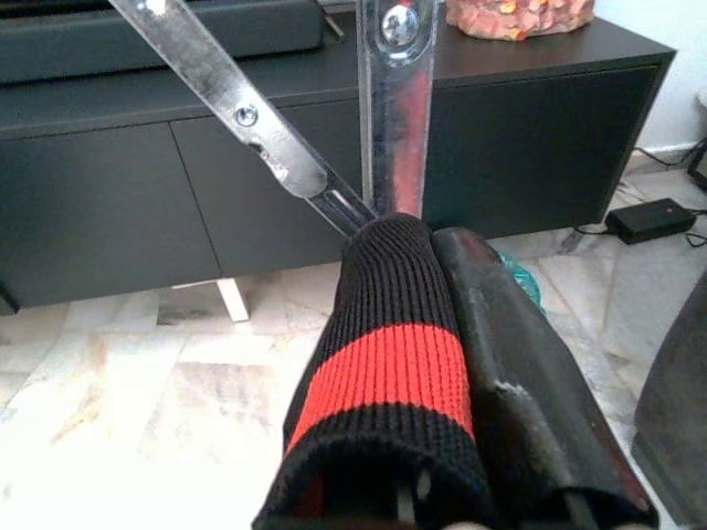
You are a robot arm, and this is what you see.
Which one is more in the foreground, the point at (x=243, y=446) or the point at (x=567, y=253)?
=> point at (x=243, y=446)
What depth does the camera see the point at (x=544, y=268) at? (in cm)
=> 111.6
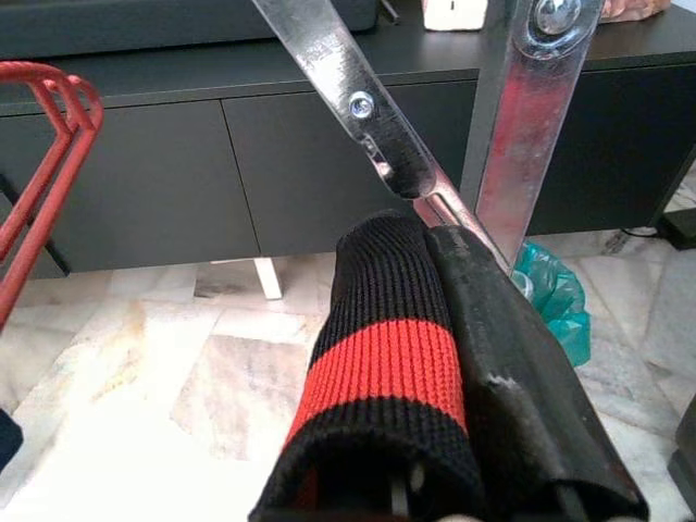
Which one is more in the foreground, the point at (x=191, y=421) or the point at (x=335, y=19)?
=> point at (x=335, y=19)
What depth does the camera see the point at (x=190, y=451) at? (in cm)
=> 79.6
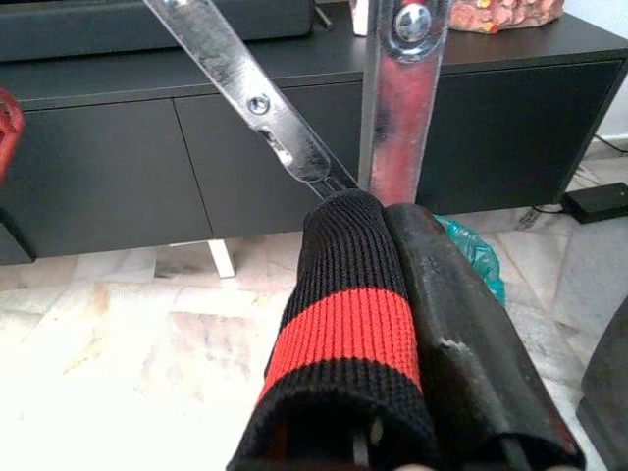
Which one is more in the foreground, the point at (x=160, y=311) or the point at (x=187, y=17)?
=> point at (x=187, y=17)
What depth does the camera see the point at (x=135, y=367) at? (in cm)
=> 86.7
